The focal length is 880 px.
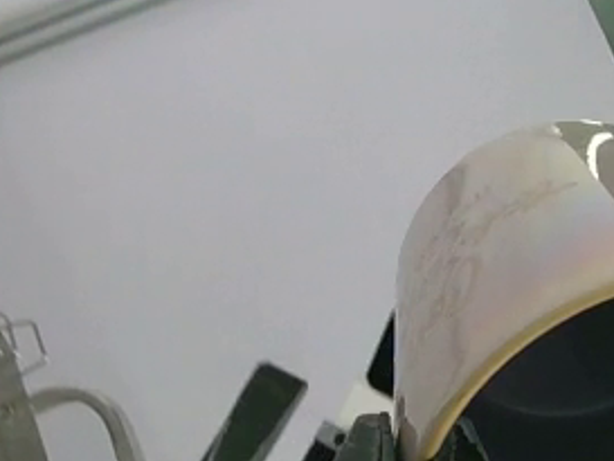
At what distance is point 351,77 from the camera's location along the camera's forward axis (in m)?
0.987

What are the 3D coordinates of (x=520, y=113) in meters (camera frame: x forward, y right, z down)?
(0.951, 0.233, -0.126)

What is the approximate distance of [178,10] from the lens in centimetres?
102.8

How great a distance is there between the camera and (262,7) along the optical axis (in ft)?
3.332

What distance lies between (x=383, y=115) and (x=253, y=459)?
0.702 meters

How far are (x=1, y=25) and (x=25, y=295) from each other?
0.294 meters

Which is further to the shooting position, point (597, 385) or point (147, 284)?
point (147, 284)

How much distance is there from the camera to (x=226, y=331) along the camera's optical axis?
948mm

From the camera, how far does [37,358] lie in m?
0.968

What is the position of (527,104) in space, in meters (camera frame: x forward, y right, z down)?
(0.953, 0.241, -0.136)

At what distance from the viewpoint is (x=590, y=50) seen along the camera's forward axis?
37.48 inches

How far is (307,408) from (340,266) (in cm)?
15.5

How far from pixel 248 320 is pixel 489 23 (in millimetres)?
417

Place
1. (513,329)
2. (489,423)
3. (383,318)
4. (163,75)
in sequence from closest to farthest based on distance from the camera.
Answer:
(513,329) < (489,423) < (383,318) < (163,75)

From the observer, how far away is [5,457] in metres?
0.533

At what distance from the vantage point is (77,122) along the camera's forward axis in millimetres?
1019

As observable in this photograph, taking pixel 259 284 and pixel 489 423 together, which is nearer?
pixel 489 423
